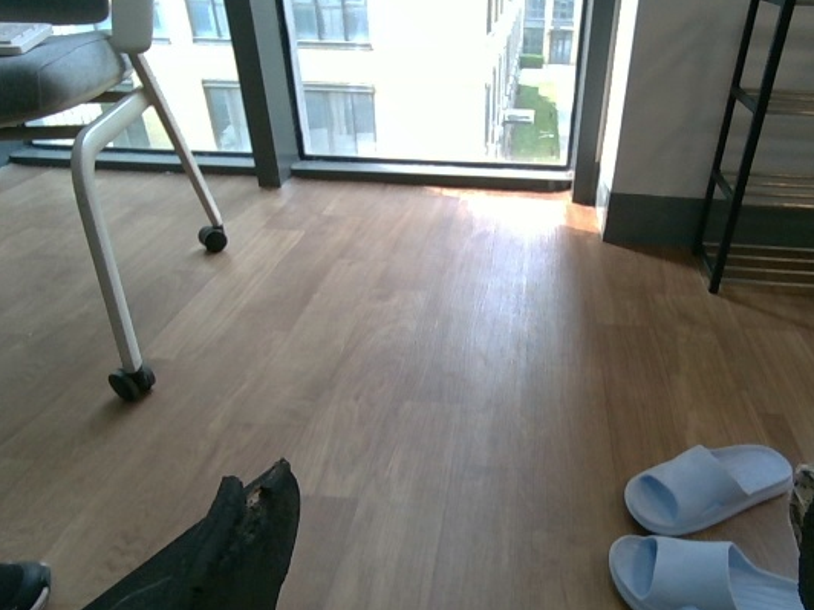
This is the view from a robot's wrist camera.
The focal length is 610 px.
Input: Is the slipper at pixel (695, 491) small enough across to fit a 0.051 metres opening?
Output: No.
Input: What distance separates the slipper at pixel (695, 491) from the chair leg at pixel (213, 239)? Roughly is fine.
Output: 1.13 metres.
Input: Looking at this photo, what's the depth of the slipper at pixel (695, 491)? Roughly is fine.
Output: 0.73 metres.
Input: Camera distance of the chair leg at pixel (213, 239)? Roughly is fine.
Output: 1.34 metres.
